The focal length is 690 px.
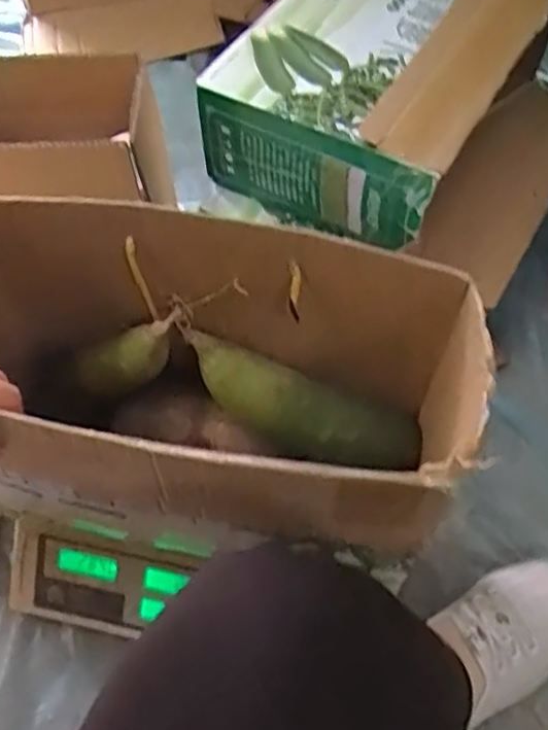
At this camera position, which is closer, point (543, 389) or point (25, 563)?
point (25, 563)

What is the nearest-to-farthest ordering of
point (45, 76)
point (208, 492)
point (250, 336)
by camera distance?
point (208, 492) < point (250, 336) < point (45, 76)

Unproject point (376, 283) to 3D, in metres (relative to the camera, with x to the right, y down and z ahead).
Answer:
(0.070, -0.056, 0.471)

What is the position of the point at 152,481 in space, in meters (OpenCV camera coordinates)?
(-0.069, 0.066, 0.395)

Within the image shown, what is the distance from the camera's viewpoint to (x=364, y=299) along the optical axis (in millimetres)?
488

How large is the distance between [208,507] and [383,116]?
0.416m

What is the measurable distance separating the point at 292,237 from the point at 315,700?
0.910ft

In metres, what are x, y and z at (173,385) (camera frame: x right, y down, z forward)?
(-0.087, 0.017, 0.593)

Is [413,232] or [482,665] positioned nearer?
[482,665]

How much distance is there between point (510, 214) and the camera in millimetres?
776

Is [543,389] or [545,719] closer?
[545,719]

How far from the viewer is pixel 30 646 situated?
26.44 inches

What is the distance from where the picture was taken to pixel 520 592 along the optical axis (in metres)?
0.654

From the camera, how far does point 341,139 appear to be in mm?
645

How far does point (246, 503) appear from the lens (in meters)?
0.404

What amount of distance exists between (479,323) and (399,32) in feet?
1.488

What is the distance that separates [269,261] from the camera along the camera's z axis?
483 millimetres

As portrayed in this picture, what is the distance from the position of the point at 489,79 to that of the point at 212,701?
626 mm

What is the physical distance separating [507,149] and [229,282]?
45.7 centimetres

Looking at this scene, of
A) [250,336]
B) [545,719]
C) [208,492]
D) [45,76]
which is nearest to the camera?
[208,492]

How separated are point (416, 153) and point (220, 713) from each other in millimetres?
490

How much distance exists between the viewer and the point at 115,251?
19.30 inches

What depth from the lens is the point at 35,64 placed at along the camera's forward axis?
0.749m
